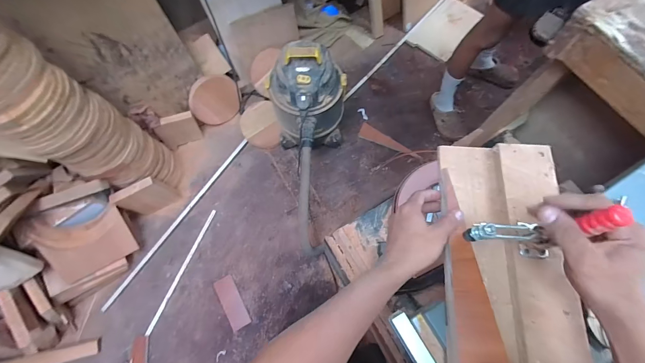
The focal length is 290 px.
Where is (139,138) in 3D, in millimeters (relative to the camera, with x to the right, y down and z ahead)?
(-693, -162, 1101)

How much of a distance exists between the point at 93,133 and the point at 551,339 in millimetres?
1185

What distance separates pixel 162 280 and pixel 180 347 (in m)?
0.282

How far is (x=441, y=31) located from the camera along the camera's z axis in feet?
5.553

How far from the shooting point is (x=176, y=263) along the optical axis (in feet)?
4.223

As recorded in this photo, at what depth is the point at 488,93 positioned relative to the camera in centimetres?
152.8

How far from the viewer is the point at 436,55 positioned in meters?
1.643

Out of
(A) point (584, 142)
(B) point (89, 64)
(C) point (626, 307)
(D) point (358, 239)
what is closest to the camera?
(C) point (626, 307)

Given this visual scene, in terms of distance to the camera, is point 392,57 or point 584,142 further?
point 392,57

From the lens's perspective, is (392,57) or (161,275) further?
(392,57)

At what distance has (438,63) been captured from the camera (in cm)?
157.0

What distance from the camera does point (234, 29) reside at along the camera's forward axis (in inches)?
54.43

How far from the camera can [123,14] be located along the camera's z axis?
3.380 feet

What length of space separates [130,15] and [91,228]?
0.810 meters

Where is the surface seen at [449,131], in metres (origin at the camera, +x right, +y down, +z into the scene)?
(0.604, -0.236, 1.382)

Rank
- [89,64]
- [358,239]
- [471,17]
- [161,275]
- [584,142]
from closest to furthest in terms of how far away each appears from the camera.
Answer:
[358,239] < [584,142] < [89,64] < [161,275] < [471,17]

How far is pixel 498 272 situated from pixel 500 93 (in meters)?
1.438

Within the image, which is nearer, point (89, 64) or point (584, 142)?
point (584, 142)

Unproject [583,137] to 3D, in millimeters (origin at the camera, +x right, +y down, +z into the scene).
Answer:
(767, -128, 855)

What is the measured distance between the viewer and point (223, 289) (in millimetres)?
1221

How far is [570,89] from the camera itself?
2.719 feet

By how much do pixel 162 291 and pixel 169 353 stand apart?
24.8 centimetres

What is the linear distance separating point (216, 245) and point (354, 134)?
834mm
